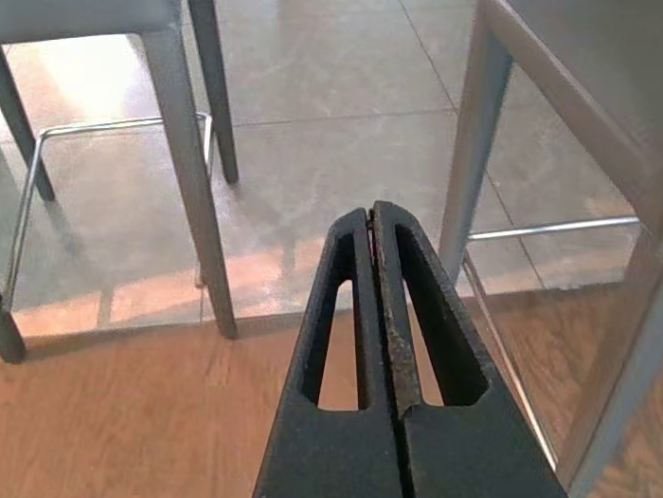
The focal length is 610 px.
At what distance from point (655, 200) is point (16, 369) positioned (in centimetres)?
94.5

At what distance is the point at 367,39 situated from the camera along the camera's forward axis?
5.874 ft

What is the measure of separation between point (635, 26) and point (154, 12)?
47.2 cm

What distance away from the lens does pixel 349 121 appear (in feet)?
4.856

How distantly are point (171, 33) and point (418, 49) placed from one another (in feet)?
3.957

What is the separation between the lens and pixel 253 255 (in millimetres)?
1155

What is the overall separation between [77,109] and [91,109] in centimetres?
3.6

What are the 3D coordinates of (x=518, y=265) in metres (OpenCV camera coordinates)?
(0.345, 0.030, 1.128)

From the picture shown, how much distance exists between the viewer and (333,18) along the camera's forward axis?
188.7cm

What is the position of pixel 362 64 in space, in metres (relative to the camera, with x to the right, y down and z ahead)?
(0.084, -0.508, 1.680)

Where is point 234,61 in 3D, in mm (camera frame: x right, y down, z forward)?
(-275, -530, 1712)

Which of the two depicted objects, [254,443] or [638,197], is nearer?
[638,197]

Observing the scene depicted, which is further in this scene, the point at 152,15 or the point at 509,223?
the point at 509,223

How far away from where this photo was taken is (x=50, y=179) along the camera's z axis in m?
1.320

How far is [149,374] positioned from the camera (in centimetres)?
96.4

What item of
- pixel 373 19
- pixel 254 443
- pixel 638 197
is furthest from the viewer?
pixel 373 19

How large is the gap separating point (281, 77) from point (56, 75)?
0.623 metres

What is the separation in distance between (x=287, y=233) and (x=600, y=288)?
1.922 ft

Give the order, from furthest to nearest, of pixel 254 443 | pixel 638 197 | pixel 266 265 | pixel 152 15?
pixel 266 265 → pixel 254 443 → pixel 152 15 → pixel 638 197

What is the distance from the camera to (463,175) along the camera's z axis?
81.4cm

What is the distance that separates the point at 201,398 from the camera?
93.3 centimetres

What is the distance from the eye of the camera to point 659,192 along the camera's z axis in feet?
1.287
